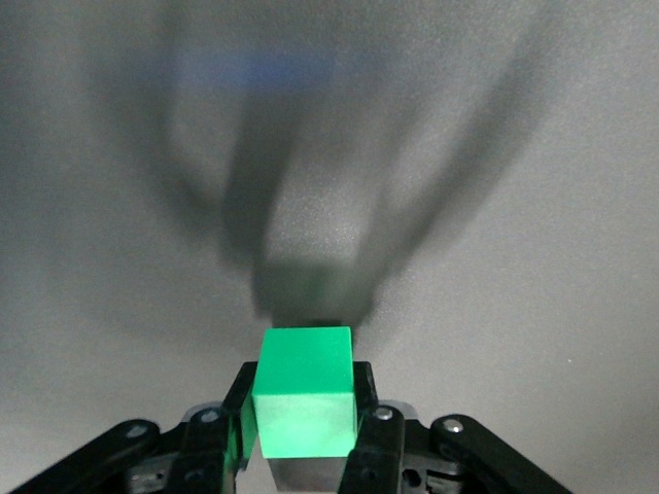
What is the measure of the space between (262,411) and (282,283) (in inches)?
2.01

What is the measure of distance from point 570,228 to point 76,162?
18.0cm

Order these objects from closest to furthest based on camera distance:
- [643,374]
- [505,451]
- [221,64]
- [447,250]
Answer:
[505,451] → [221,64] → [447,250] → [643,374]

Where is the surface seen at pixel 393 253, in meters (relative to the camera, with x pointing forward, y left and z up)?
(0.155, -0.024, -0.001)

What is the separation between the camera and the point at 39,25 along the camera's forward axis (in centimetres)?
11.7

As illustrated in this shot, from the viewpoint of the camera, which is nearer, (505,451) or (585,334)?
(505,451)

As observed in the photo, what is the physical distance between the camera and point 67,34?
11.8 centimetres

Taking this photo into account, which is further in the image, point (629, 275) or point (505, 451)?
point (629, 275)

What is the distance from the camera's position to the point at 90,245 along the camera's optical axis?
0.525 ft

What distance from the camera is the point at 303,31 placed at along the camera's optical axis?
0.12 m

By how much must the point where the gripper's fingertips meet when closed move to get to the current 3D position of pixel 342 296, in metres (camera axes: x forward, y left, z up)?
(0.004, -0.014, 0.043)

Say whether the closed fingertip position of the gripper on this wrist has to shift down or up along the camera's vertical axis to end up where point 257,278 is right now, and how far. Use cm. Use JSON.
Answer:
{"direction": "up", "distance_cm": 5.1}

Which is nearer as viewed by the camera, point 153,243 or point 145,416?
point 153,243

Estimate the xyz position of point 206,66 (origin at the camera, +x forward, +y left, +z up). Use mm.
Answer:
(121, 39, 57)

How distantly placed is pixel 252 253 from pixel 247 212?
18 mm

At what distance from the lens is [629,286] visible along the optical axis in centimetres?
15.7

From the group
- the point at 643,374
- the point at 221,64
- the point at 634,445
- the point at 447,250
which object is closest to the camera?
the point at 221,64

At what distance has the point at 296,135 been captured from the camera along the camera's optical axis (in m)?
0.13

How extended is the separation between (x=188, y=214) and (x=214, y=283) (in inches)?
1.28

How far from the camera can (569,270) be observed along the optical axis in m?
0.15

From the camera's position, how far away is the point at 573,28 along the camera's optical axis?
11.0cm

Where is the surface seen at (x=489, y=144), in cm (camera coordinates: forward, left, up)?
(13.0, -5.1, 3.5)

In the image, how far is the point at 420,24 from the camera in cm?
11.2

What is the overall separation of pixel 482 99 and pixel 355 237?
63 mm

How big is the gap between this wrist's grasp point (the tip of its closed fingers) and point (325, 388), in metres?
0.03

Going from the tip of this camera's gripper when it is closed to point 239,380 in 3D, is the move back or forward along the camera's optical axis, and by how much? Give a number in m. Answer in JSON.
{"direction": "back", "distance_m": 0.020}

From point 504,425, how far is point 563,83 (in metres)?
0.17
